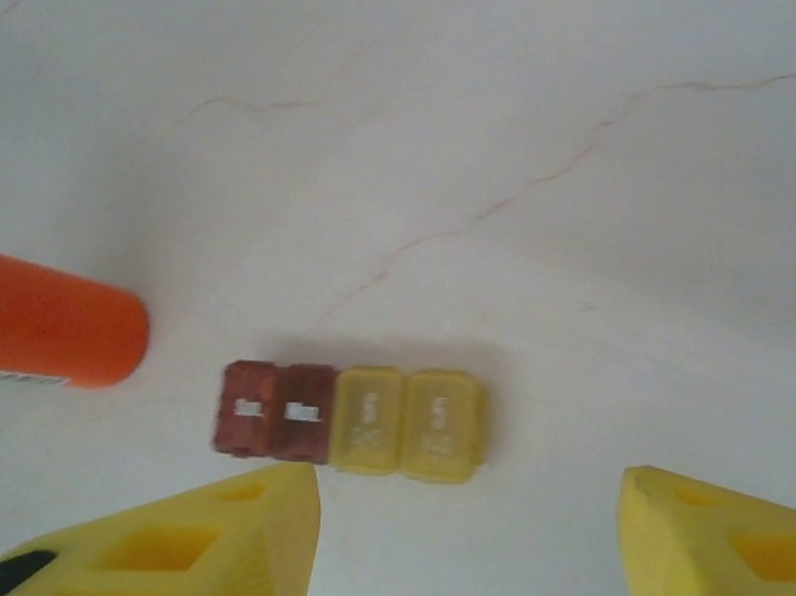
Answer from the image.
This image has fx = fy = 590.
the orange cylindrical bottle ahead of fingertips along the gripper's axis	14.8 cm
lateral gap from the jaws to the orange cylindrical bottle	17.9 cm left
